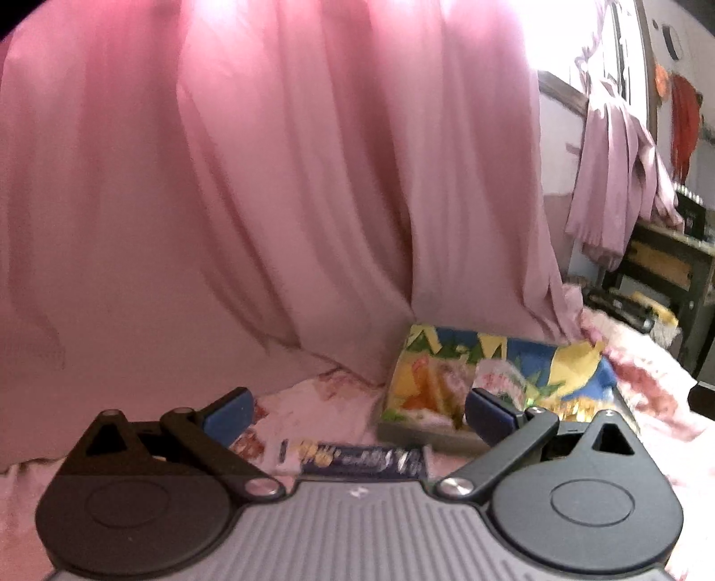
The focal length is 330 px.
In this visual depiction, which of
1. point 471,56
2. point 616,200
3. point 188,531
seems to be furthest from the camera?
point 616,200

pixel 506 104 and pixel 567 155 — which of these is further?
pixel 567 155

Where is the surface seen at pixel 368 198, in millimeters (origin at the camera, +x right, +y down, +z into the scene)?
(13, -169, 483)

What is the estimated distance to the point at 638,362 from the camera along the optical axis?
415 mm

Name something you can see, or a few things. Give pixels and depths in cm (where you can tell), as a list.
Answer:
- pink curtain (267,178): 36.0 cm
- colourful box (505,357)
- dark blue snack bar (357,460): 31.1 cm

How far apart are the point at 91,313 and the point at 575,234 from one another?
1022 mm

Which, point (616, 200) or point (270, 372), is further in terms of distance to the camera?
point (616, 200)

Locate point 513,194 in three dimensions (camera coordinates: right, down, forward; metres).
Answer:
(0.265, -0.200, 0.504)

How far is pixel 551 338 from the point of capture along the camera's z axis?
55.4cm

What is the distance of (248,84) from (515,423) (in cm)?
38.6

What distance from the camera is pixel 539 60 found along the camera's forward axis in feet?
1.76

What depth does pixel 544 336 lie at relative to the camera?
1.835 feet

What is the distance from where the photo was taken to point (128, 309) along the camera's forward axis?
14.32 inches

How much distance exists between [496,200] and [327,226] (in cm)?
31.4

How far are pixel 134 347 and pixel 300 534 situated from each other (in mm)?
424

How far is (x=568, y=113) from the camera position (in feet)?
1.95

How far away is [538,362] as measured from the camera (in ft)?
1.66

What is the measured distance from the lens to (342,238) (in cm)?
47.0
